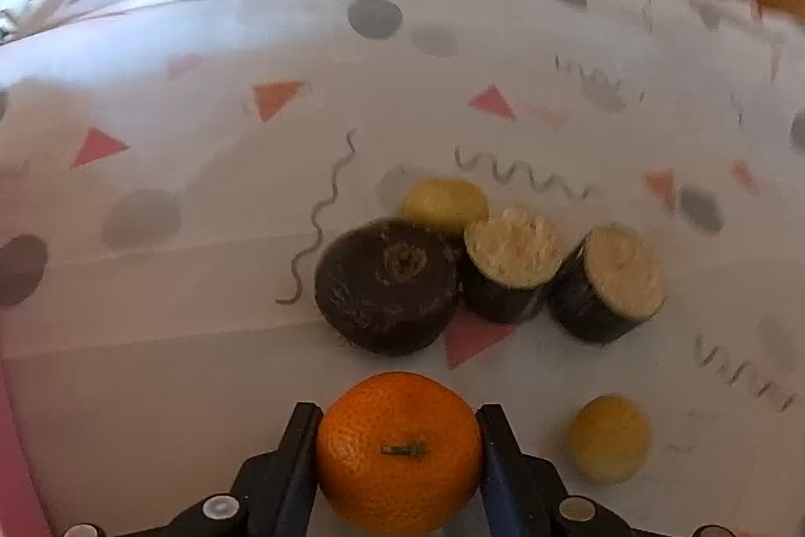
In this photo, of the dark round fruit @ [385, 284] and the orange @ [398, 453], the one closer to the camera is the orange.
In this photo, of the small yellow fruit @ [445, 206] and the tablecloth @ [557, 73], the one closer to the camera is the small yellow fruit.
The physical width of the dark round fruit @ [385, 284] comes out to 1.6 in.
